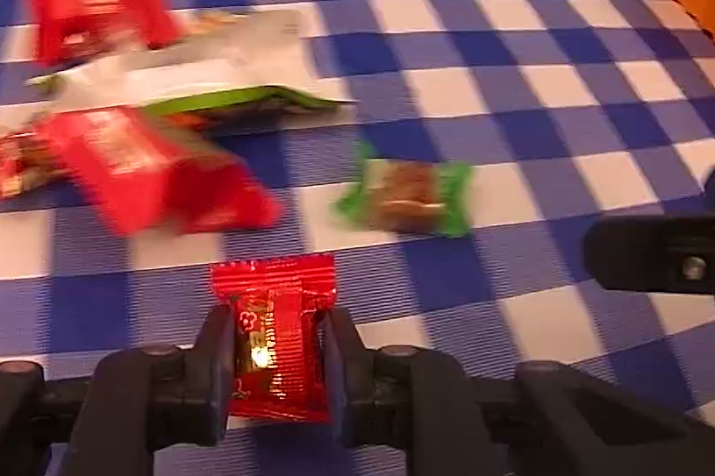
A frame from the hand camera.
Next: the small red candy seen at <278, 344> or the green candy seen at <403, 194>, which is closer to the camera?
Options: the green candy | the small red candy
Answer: the small red candy
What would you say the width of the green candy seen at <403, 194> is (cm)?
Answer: 2.4 cm
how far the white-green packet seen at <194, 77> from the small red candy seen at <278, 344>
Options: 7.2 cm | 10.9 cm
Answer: 10.9 cm
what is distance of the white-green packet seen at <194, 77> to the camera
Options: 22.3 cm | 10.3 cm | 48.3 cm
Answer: 22.3 cm
